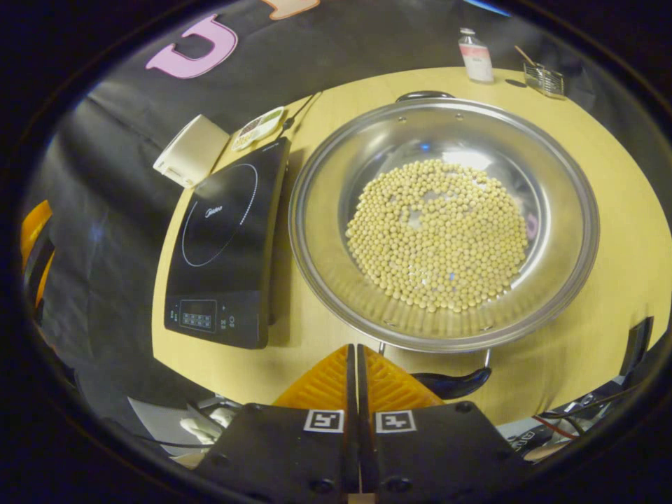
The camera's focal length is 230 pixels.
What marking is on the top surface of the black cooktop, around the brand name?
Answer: a thin white circle outline
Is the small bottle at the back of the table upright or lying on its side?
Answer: upright
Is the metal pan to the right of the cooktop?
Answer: Yes, the metal pan is to the right of the cooktop.
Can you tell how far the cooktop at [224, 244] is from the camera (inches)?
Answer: 11.1 inches
